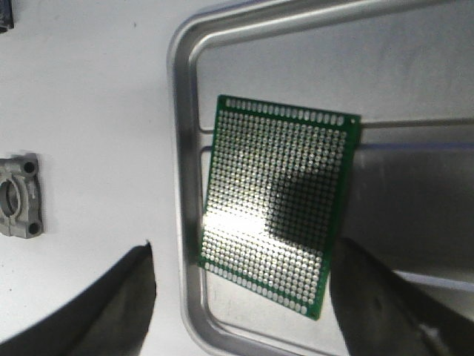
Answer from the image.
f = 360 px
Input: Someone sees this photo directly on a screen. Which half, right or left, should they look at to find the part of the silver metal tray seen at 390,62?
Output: right
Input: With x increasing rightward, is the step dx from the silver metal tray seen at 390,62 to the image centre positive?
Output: no
